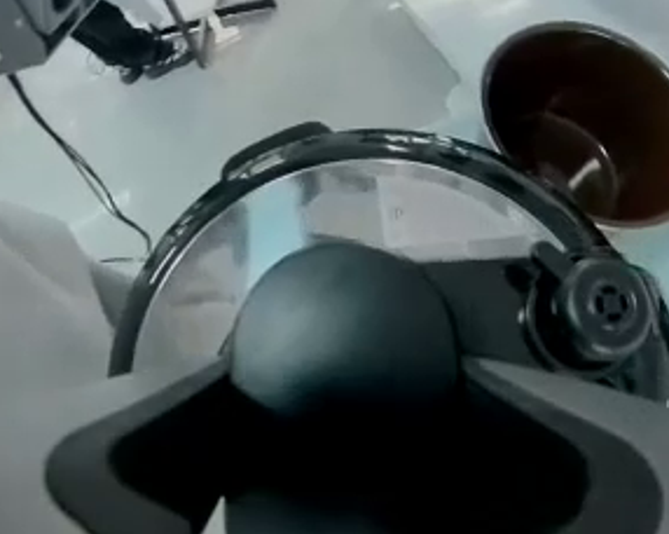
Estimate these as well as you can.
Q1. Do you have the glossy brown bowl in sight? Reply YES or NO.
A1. YES.

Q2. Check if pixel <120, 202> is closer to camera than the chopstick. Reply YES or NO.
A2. No chopstick in view, so I can't say.

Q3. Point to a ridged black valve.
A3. <604, 303>

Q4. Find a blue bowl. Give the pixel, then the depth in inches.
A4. I can't tell, because I don't see any blue bowl.

